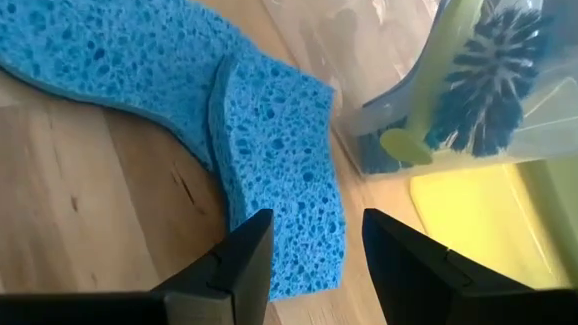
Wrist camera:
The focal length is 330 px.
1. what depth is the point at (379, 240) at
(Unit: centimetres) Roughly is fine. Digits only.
9
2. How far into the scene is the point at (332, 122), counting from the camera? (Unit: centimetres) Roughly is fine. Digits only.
20
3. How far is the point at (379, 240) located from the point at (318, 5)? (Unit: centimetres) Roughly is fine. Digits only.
18
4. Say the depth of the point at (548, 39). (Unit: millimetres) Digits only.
127
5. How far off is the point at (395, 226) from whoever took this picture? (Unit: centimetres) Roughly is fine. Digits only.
9
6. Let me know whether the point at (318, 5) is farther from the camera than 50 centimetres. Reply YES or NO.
NO
